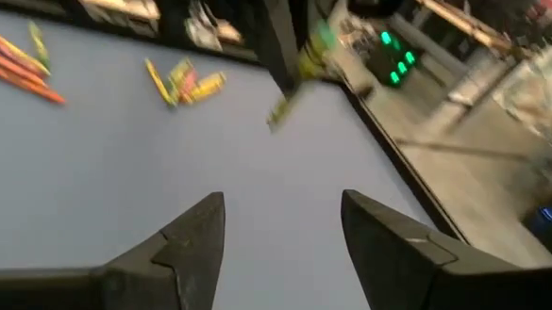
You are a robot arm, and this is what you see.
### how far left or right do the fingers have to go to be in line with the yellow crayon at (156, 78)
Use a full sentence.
The lateral move that lines the hand up with the yellow crayon at (156, 78) is 6.0 inches left.

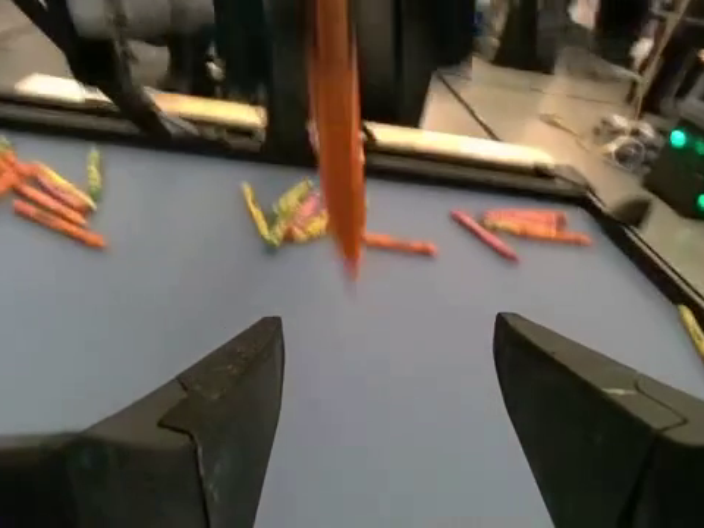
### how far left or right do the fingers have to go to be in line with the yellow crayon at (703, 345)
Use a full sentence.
The lateral move that lines the hand up with the yellow crayon at (703, 345) is 10.9 inches right.

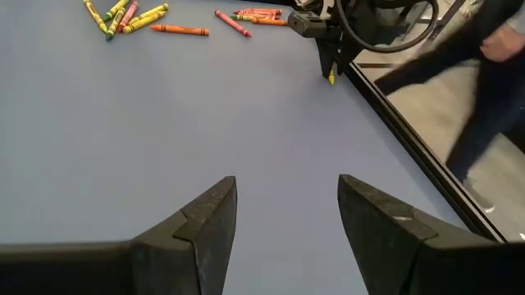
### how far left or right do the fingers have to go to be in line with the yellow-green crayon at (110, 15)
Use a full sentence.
The lateral move that lines the hand up with the yellow-green crayon at (110, 15) is 9.5 inches left.

